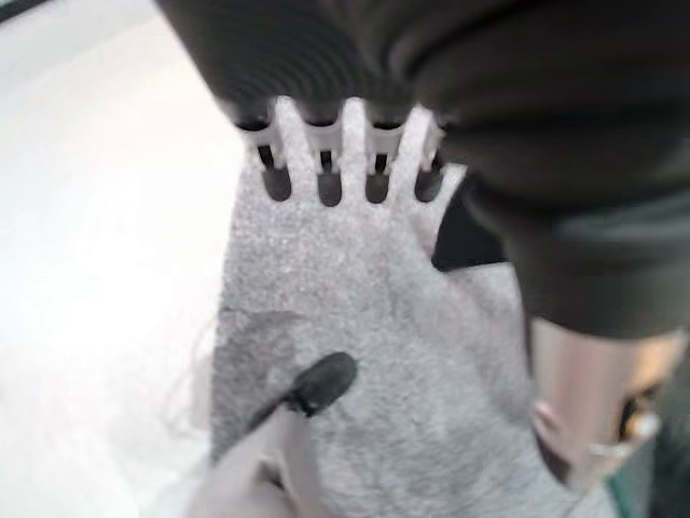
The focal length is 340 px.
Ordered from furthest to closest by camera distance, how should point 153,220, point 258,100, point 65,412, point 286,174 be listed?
point 153,220, point 65,412, point 286,174, point 258,100

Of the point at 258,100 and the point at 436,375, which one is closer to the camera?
the point at 258,100

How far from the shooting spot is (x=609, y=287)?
1.64 inches

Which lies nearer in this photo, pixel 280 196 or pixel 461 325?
pixel 280 196

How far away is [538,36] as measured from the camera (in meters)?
0.04

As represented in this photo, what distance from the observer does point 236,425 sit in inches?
21.79

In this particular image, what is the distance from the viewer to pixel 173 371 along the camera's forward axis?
1.850 ft

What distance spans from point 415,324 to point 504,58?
612mm

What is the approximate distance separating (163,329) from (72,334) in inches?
5.55

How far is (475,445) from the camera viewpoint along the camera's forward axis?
591 millimetres

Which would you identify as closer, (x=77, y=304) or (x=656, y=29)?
(x=656, y=29)

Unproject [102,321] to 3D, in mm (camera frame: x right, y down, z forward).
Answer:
(-425, 74, 568)

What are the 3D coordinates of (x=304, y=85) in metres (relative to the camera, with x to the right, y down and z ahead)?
(-0.013, -0.048, 0.084)

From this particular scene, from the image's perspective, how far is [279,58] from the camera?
74mm

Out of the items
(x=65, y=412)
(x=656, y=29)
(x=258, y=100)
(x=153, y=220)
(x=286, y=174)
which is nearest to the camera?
(x=656, y=29)

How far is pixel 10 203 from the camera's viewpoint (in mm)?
594

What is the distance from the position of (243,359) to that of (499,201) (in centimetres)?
58.8

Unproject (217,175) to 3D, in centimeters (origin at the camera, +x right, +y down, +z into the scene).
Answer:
(-27.2, -20.1, 66.6)

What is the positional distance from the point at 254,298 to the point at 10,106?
0.62 metres

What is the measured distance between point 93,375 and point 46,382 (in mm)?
69

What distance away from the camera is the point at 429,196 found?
167mm

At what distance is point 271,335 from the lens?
0.59 meters

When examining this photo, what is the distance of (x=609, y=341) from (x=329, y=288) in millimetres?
591
